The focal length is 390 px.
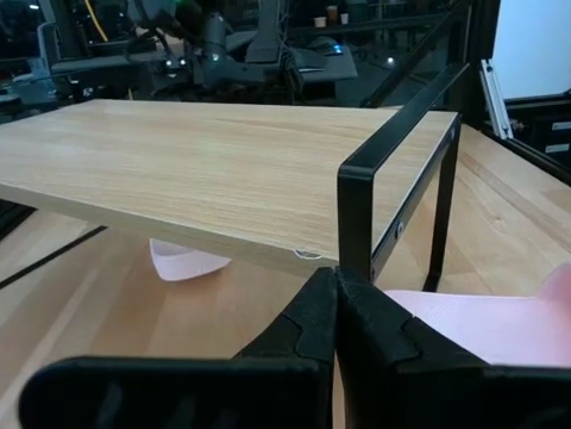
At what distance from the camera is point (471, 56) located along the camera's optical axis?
2.201 ft

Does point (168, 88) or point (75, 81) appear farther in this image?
point (75, 81)

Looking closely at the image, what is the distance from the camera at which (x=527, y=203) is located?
17.33 inches

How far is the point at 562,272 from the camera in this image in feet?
0.811

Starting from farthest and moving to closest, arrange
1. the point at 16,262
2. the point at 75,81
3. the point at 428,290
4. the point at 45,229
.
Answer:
the point at 75,81
the point at 45,229
the point at 16,262
the point at 428,290

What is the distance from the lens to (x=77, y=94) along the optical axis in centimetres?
107.4

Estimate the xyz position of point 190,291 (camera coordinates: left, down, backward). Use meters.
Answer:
(0.088, 0.072, -0.361)

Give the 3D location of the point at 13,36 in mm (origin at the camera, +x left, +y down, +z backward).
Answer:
(1639, -1072, -2354)

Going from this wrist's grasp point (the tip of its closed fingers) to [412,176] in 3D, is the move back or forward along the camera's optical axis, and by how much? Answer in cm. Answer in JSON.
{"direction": "forward", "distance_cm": 8.1}

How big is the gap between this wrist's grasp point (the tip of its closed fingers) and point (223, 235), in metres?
0.064

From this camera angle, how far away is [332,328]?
71 millimetres

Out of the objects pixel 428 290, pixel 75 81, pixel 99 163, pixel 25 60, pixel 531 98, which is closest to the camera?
pixel 99 163

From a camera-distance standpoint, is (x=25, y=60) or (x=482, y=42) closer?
(x=482, y=42)

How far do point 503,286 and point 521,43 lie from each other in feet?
2.002

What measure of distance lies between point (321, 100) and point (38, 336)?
81.2cm

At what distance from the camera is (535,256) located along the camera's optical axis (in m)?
0.350

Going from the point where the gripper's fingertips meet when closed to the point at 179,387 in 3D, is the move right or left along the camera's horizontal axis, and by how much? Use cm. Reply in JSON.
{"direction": "left", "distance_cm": 2.3}

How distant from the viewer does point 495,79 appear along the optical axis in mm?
663

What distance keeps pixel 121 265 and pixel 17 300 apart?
0.321 feet

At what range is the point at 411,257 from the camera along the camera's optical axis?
369 mm

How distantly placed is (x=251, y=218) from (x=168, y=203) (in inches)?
1.92

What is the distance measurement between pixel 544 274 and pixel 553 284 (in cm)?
8.4

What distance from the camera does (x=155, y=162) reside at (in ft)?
0.807

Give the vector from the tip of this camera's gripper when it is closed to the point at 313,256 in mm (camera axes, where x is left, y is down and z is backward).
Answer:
(3, -5, -31)

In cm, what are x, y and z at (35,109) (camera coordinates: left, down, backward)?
(118.8, -49.9, -184.8)

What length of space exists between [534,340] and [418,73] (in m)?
0.578

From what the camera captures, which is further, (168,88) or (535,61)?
(535,61)
